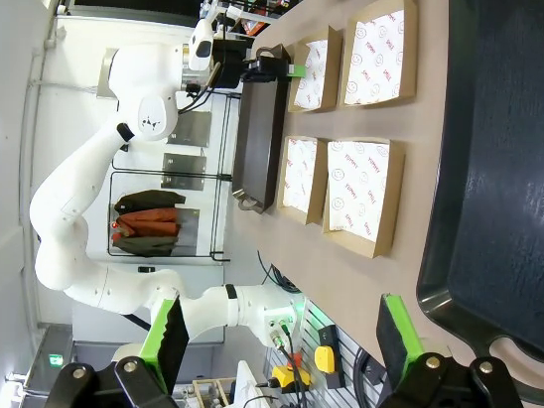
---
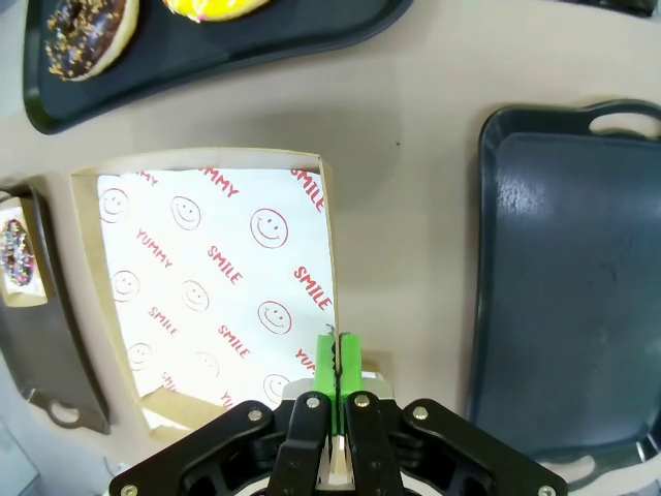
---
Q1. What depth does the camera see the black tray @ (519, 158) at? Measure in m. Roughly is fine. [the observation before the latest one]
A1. 0.26 meters

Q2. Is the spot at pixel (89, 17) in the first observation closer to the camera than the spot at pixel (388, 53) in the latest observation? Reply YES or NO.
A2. NO

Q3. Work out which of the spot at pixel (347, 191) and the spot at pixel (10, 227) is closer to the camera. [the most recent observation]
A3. The spot at pixel (347, 191)

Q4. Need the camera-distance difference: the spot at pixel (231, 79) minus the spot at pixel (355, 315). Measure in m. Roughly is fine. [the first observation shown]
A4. 0.12 meters

